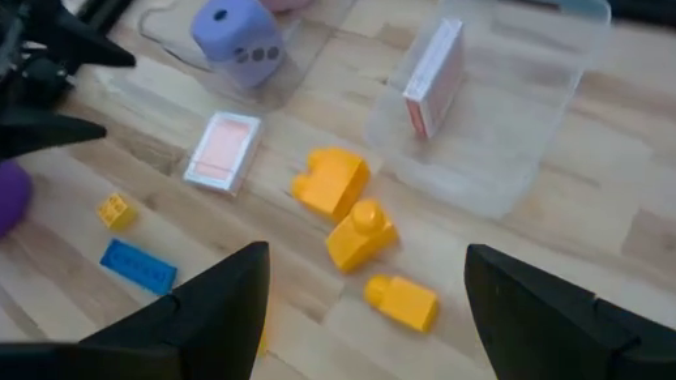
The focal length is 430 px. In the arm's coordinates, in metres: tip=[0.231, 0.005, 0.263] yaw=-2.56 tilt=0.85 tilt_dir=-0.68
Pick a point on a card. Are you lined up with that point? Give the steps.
Card: at (222, 150)
Going straight down, the gripper lands at: (451, 347)
Error right in the image: about -0.225 m
Error up in the image: about 0.210 m
Image right, in the arm's axes = (cos(yaw), sin(yaw)) = (cos(-2.56), sin(-2.56)) = (-0.836, -0.549)
Image up, in the arm's axes = (-sin(yaw), cos(yaw)) = (0.549, -0.836)
Move = error right * image right + error up * image up = -0.225 * (-0.836, -0.549) + 0.210 * (0.549, -0.836) = (0.303, -0.052) m
New position = tip + move = (0.231, 0.005) + (0.303, -0.052) = (0.534, -0.047) m
Length of the move = sqrt(0.303^2 + (-0.052)^2) = 0.307 m
Lined up (within 0.02 m)? 0.307 >= 0.02, so no
